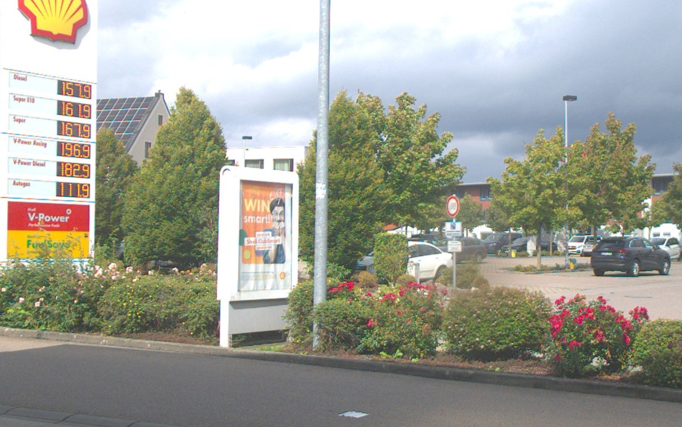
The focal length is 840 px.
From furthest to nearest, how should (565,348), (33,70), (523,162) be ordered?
(523,162)
(33,70)
(565,348)

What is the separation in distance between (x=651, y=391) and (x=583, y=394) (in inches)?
27.1

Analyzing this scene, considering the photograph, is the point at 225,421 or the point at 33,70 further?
the point at 33,70

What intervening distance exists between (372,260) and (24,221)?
13.7 metres

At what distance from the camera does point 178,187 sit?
106 feet

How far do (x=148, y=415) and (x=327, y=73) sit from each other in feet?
19.7

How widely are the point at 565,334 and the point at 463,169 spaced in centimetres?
2305

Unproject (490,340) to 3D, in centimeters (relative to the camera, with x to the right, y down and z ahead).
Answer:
(182, 146, 1006)

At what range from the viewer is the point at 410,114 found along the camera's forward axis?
33.4 m

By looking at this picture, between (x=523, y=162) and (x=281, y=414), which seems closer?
(x=281, y=414)

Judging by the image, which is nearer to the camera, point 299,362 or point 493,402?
point 493,402

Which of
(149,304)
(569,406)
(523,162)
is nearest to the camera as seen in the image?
(569,406)

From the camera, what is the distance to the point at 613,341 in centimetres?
915

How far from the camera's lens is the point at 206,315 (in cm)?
1353

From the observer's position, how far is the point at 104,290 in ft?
47.8

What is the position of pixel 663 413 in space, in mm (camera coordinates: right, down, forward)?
(3030, 1785, 7727)

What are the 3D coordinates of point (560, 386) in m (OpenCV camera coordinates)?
(2.40, 1.80, 9.04)

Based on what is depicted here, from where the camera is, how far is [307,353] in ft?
37.8

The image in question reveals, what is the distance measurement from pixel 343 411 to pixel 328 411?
0.15 meters

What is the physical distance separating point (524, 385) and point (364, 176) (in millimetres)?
17528

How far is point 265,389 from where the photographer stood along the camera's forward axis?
9.11 m

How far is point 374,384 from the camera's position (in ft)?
30.8

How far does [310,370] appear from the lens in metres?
10.5
